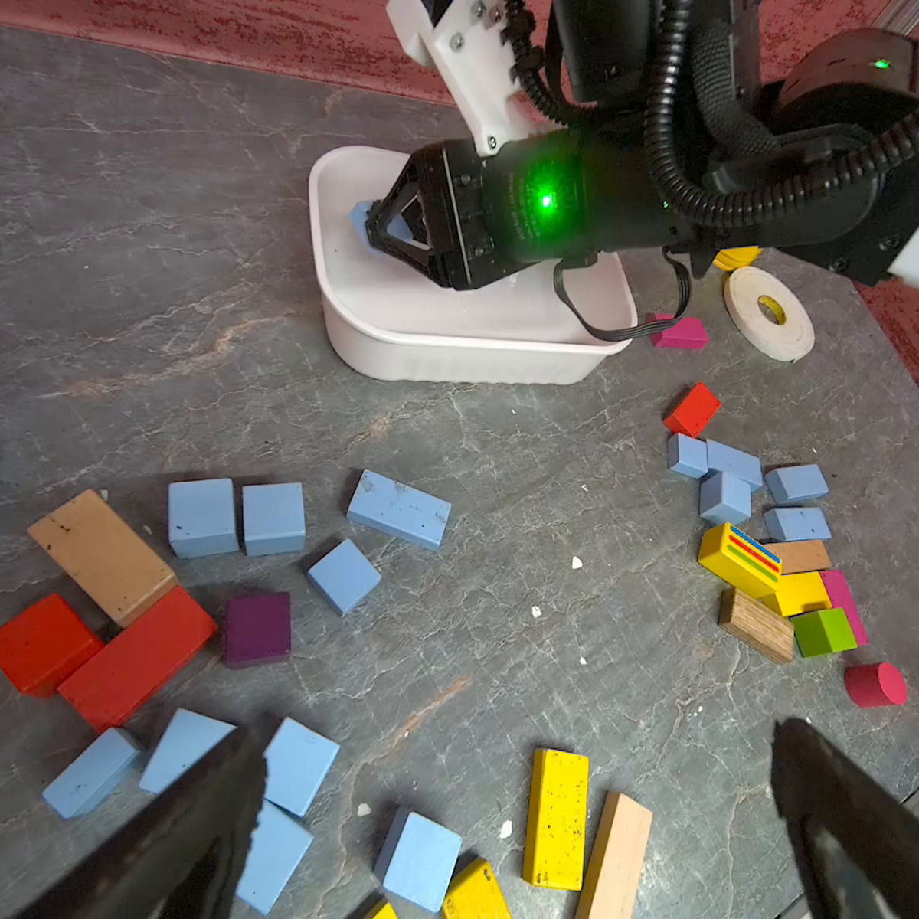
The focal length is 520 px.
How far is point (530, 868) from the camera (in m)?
0.28
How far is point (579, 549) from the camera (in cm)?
38.4
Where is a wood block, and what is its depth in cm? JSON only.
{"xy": [83, 534], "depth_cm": 24.6}
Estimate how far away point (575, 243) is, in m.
0.26
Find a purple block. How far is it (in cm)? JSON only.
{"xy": [256, 626], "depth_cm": 25.8}
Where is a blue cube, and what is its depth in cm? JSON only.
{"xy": [272, 502], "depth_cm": 28.5}
